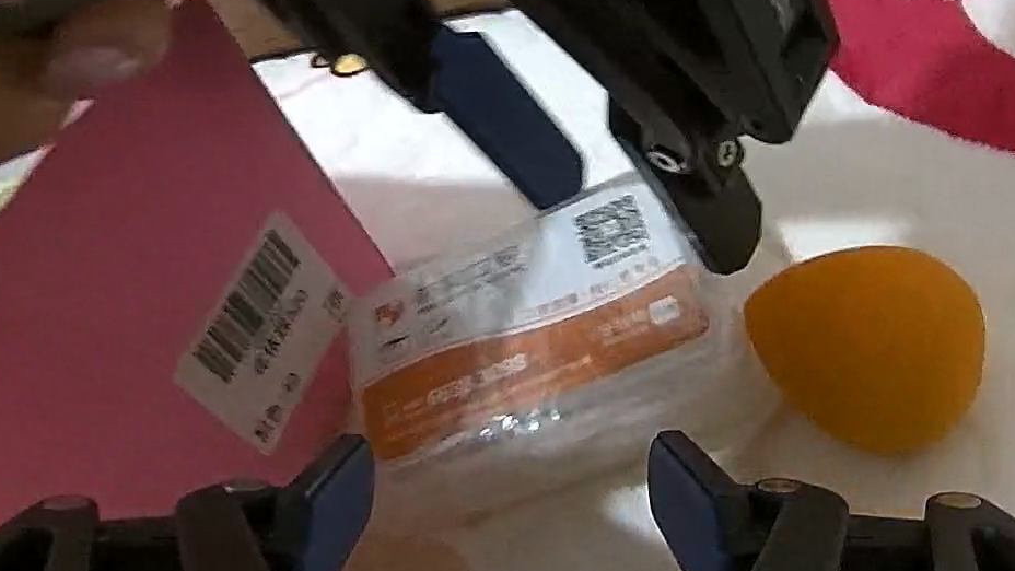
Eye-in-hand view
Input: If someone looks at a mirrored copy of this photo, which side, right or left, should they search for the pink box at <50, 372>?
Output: right
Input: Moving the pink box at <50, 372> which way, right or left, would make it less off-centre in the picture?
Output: right
